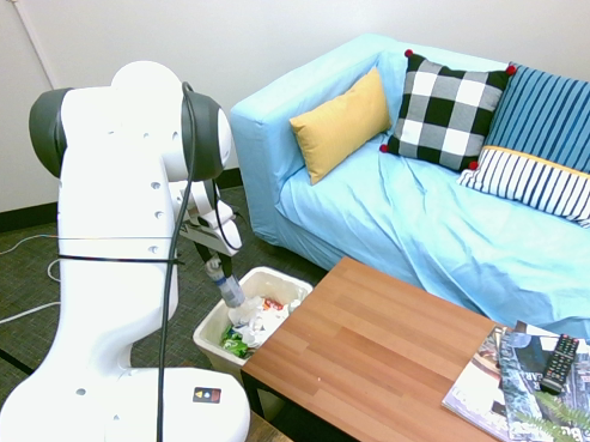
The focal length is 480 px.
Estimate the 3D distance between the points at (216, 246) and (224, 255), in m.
0.047
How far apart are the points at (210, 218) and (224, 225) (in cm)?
3.6
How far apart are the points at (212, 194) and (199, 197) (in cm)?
2.6
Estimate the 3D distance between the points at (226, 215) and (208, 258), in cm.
18.8
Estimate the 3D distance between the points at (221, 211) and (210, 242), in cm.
9.7
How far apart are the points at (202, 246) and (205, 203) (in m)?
0.248
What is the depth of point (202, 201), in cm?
92.8
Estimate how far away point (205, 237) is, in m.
1.103
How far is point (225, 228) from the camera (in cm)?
104.6
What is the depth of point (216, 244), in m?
1.092
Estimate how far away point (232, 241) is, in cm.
106.4
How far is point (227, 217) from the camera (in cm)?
104.4
